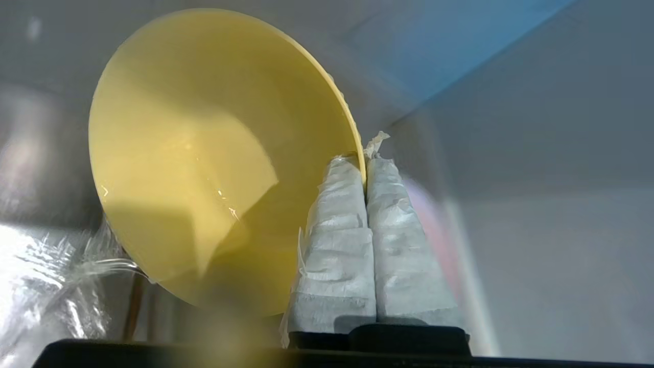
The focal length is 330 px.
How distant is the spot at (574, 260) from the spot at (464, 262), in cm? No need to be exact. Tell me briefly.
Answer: Straight line: 9 centimetres.
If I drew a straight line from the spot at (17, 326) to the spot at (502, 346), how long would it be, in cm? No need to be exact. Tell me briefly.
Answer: Estimated: 42 centimetres.
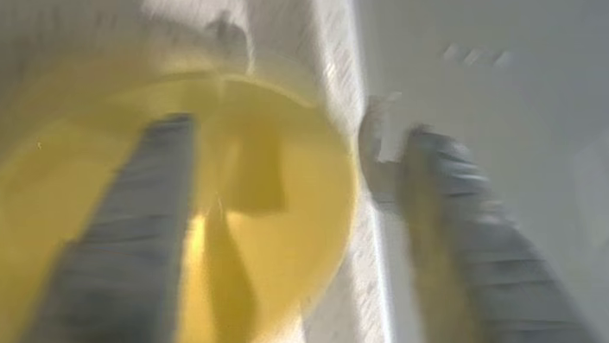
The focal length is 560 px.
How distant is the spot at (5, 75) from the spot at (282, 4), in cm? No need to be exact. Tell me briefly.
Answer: Straight line: 10 centimetres.
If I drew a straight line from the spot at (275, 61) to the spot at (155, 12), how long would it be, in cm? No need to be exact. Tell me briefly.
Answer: Estimated: 5 centimetres.
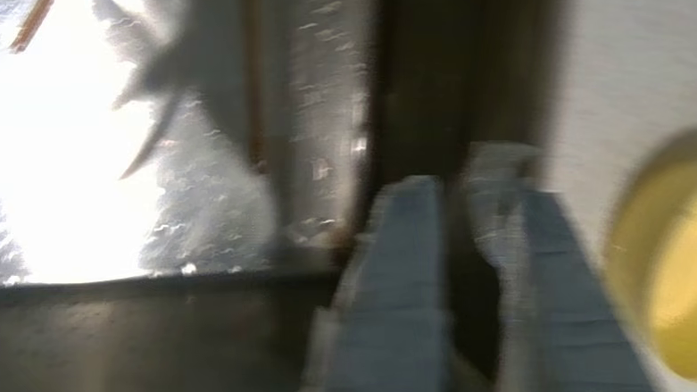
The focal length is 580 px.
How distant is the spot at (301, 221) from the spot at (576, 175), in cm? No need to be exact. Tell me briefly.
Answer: Straight line: 23 centimetres.
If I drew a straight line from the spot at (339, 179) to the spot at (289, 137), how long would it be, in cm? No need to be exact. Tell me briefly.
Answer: Estimated: 5 centimetres.
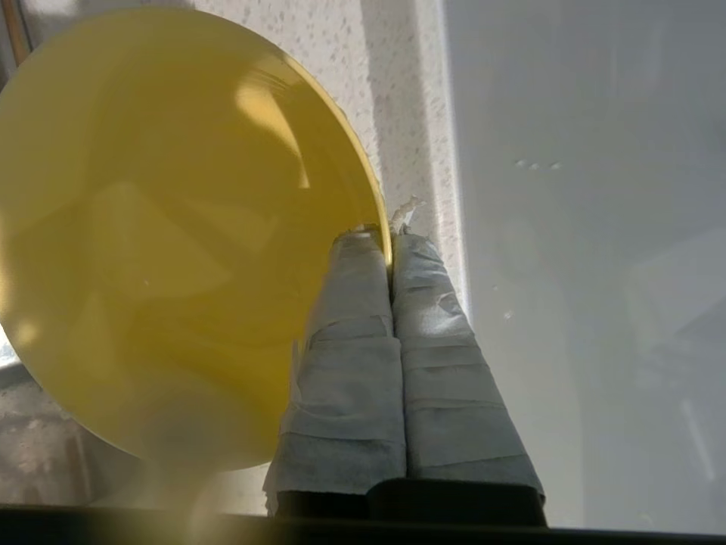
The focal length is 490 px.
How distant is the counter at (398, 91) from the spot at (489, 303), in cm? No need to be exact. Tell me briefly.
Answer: Straight line: 12 centimetres.
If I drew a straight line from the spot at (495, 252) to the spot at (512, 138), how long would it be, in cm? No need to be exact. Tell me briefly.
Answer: Estimated: 6 centimetres.
